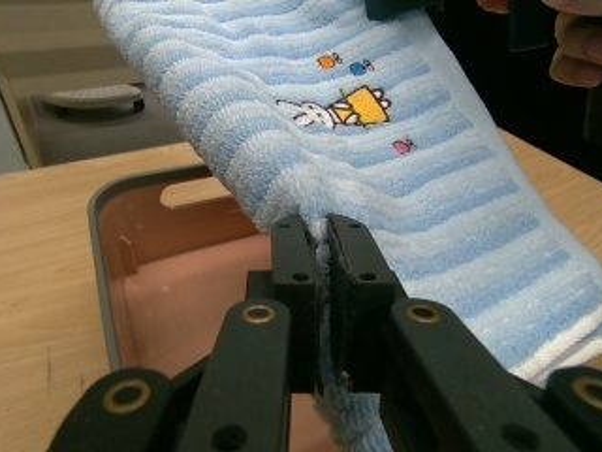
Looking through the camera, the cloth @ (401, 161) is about 182 millimeters away.
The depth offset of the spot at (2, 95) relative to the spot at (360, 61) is 935 millimeters.
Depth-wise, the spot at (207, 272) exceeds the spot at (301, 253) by 272 millimeters.
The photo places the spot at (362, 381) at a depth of 83 millimeters.
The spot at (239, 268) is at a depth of 366 millimeters.
